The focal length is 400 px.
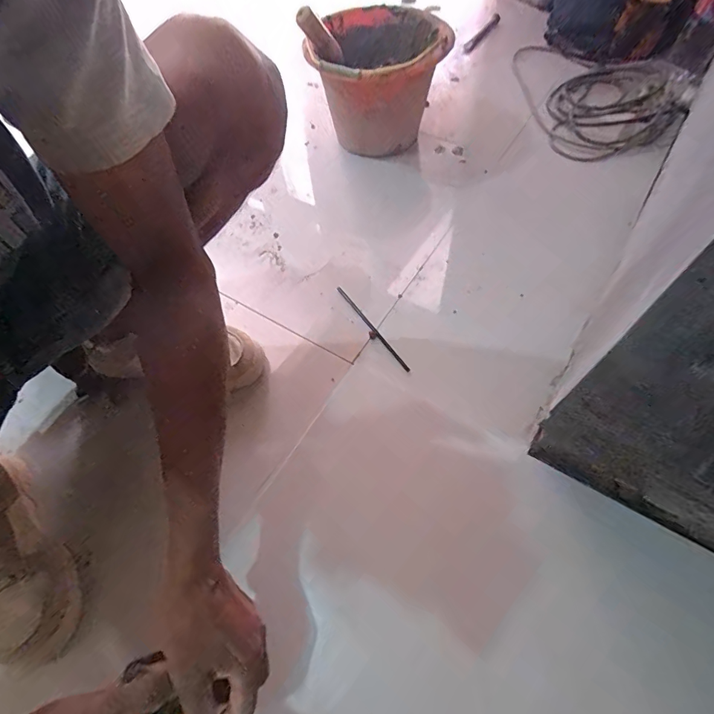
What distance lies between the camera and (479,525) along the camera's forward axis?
63.7cm

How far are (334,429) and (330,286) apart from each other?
253 mm

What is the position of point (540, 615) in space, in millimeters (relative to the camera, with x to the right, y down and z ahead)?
(273, 384, 595)

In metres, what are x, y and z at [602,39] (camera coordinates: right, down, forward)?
(0.582, -0.753, 0.949)

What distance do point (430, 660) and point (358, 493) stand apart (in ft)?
0.897

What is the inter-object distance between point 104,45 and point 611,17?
114.7 centimetres

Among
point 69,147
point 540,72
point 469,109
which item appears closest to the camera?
point 69,147

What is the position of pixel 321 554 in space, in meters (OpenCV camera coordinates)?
(-0.061, 0.337, 0.683)

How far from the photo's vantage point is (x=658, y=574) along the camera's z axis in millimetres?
514

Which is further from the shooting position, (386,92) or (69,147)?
(386,92)

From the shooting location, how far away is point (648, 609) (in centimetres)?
52.5

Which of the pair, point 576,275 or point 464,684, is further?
point 576,275

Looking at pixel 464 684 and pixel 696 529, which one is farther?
pixel 464 684

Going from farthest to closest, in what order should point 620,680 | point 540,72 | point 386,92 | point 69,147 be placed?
point 540,72 > point 386,92 > point 620,680 > point 69,147

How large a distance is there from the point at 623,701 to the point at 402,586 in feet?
1.039

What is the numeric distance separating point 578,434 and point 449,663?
439mm

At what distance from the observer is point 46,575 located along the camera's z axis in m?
0.460

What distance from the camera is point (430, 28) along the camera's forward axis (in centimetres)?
77.5

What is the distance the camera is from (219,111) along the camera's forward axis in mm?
372

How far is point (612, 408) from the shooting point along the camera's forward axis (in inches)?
15.20

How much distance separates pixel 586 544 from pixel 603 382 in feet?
1.014

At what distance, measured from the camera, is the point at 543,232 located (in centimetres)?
102.5

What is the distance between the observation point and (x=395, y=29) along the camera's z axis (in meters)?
0.817
